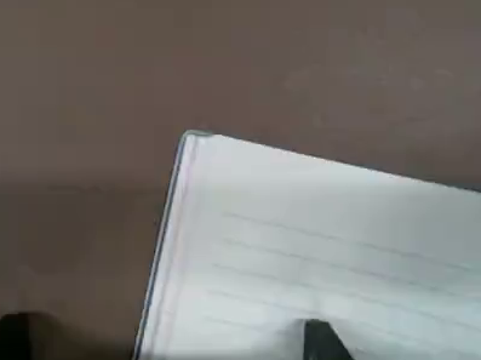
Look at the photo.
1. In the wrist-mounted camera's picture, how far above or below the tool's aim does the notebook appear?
0.7 inches up
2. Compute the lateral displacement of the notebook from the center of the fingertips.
3.3 inches to the right
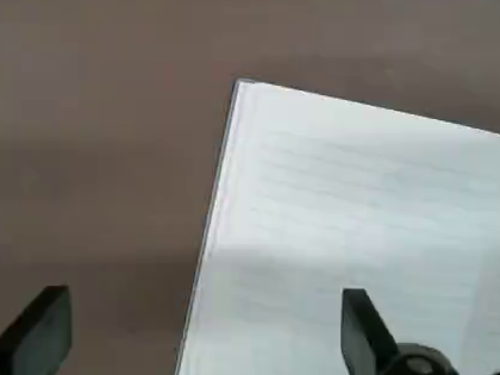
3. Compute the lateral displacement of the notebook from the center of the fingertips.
5.1 inches to the right
